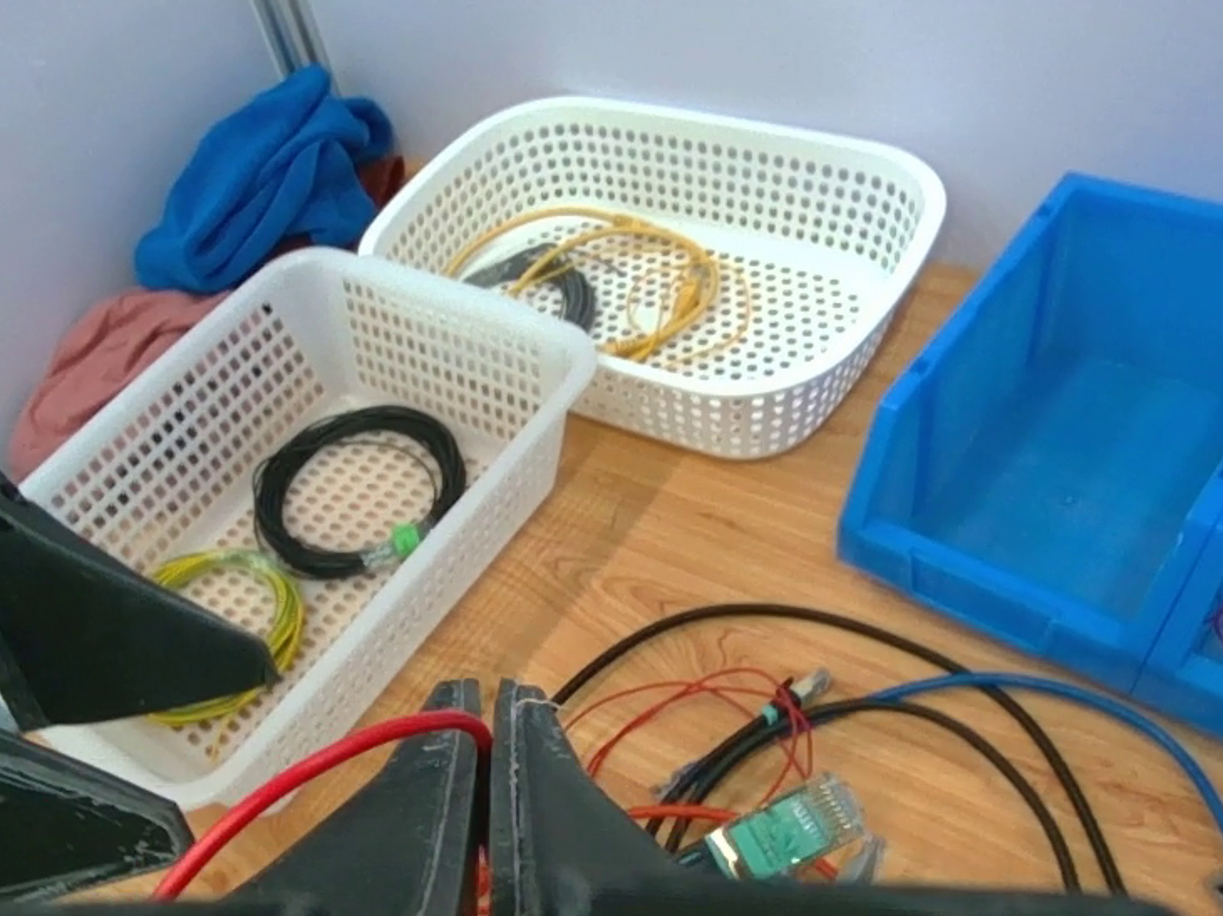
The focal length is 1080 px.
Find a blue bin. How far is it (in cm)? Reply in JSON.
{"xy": [1086, 406], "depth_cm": 62.8}
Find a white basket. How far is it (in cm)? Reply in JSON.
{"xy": [810, 205], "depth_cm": 73.1}
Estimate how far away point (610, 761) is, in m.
0.563
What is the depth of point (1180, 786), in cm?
49.1
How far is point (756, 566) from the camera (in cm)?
61.6
